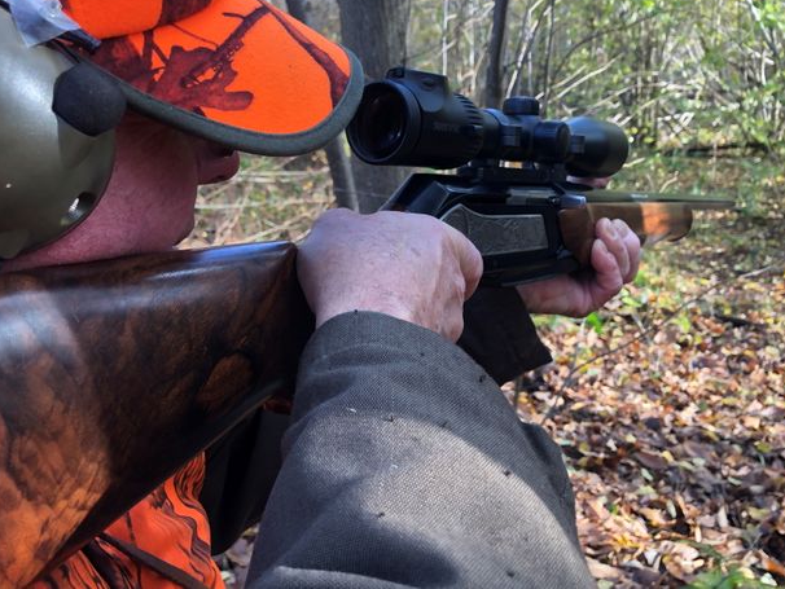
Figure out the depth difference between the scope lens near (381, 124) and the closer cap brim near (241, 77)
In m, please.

0.170

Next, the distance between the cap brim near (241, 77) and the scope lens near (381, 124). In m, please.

0.183

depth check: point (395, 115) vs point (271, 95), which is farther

point (395, 115)

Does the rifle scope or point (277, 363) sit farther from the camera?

rifle scope

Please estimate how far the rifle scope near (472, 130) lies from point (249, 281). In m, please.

0.210

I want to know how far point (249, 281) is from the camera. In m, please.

0.679

